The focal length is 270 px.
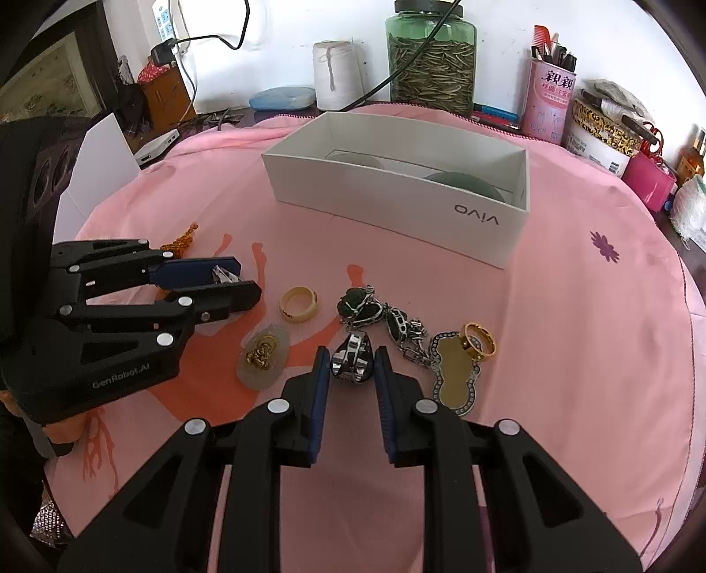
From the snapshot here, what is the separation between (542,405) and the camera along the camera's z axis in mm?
101

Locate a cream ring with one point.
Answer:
(300,304)

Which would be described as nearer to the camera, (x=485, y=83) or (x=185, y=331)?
(x=185, y=331)

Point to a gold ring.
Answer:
[479, 344]

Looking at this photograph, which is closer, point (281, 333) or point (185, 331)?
point (185, 331)

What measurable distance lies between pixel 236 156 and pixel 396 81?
8.91 inches

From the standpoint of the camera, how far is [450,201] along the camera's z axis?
0.136m

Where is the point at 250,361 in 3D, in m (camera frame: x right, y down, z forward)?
(-0.053, 0.039, 0.133)

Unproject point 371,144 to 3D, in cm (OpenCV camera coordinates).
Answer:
(1.9, -13.4, 22.7)

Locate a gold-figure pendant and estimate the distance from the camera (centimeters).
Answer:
[263, 355], 13.4 centimeters

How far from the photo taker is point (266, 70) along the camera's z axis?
374 mm

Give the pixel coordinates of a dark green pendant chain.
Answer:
[375,311]

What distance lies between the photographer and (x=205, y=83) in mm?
430

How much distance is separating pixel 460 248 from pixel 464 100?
0.236m

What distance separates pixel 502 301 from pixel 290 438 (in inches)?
5.17

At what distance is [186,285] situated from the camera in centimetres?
14.5

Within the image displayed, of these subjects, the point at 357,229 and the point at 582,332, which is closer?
the point at 582,332

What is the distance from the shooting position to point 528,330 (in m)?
0.125

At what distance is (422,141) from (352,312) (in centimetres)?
16.4

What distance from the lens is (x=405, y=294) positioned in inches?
5.88

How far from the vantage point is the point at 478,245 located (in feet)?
0.486
